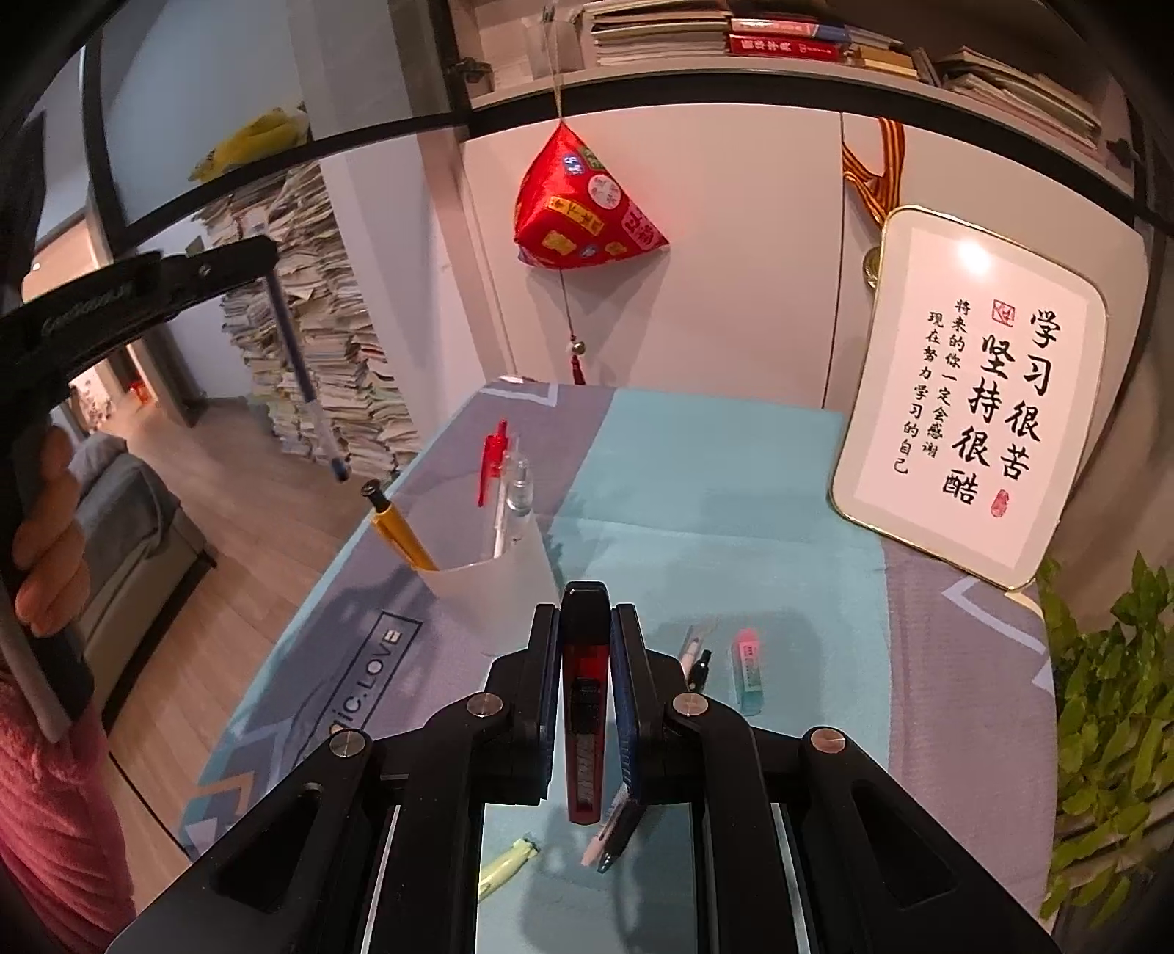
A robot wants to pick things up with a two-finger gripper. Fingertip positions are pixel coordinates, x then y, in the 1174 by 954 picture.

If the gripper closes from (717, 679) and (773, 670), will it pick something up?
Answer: Yes

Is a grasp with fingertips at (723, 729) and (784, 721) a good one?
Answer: No

